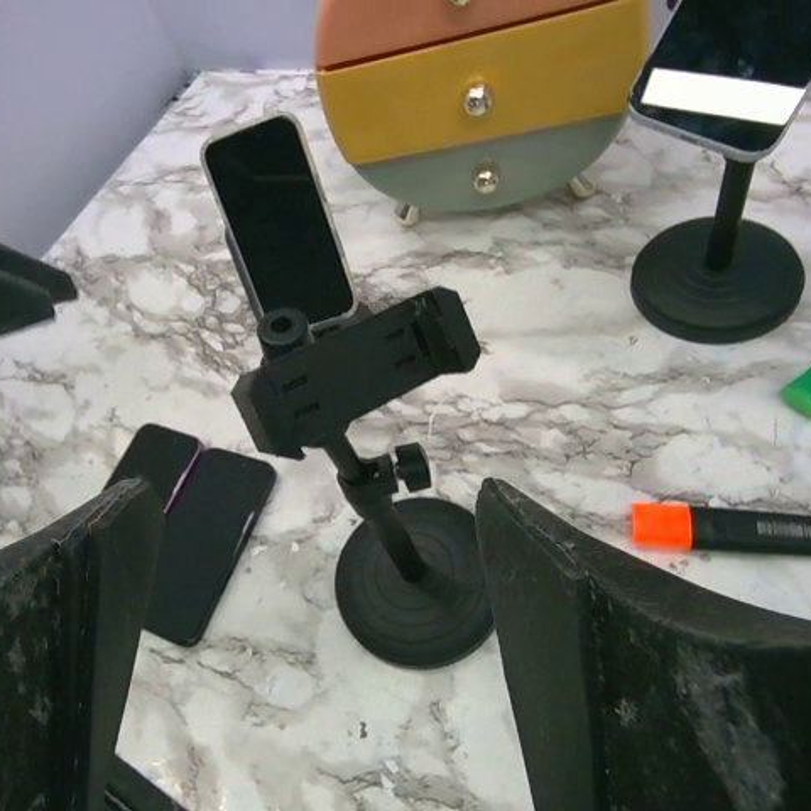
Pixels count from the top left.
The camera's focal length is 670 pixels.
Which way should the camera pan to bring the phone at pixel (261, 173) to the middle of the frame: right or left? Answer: Left
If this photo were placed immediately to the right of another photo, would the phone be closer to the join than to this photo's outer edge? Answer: Yes
